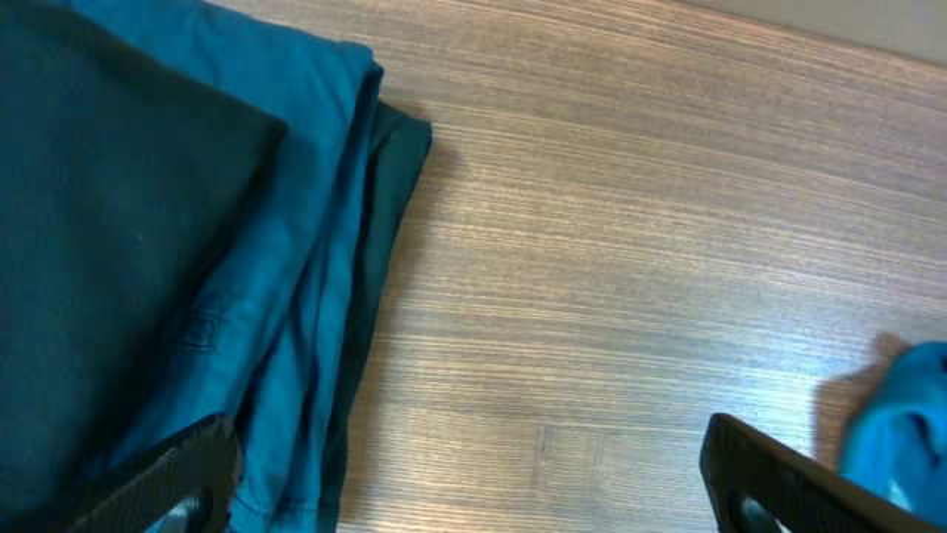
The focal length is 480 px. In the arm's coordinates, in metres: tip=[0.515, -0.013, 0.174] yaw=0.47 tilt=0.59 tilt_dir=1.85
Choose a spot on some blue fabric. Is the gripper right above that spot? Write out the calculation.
Blue fabric: at (895, 437)
Where the gripper would land: (433, 364)
Offset right in the image ≈ 0.293 m
Offset up in the image ≈ -0.047 m
Image right, in the arm's axes = (cos(yaw), sin(yaw)) = (cos(0.47), sin(0.47)) = (0.892, 0.453)
Image up, in the arm's axes = (-sin(yaw), cos(yaw)) = (-0.453, 0.892)
Move = offset right * image right + offset up * image up = 0.293 * (0.892, 0.453) + (-0.047) * (-0.453, 0.892) = (0.283, 0.091) m
Target = tip + move = (0.515, -0.013) + (0.283, 0.091) = (0.798, 0.078) m
Length of the move = sqrt(0.283^2 + 0.091^2) = 0.297 m
Lined up (within 0.02 m)? 0.297 >= 0.02, so no
